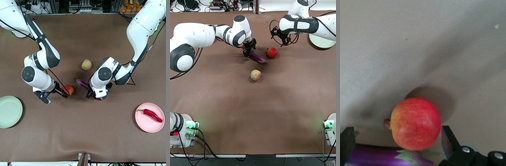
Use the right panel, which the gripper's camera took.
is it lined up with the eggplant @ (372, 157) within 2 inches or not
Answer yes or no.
No

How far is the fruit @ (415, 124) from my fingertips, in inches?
Something like 1.5 inches.

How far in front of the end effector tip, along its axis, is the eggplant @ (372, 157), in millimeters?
Roughly 107 millimeters.

